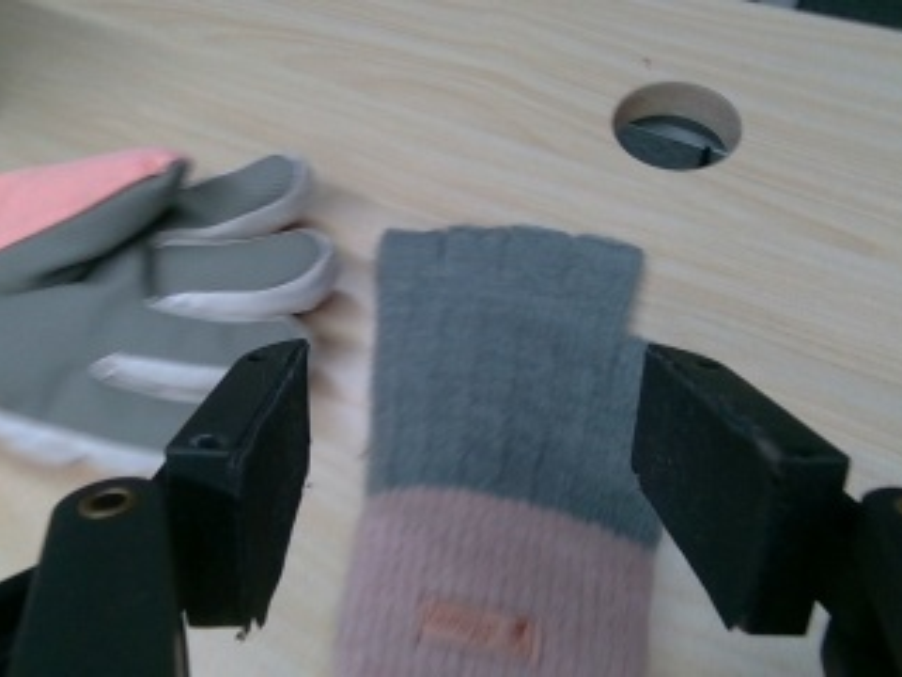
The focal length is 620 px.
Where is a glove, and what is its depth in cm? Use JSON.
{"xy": [63, 334], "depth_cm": 19.7}
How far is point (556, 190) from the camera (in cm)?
23.9
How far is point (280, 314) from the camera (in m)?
0.203
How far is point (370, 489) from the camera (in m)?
0.194
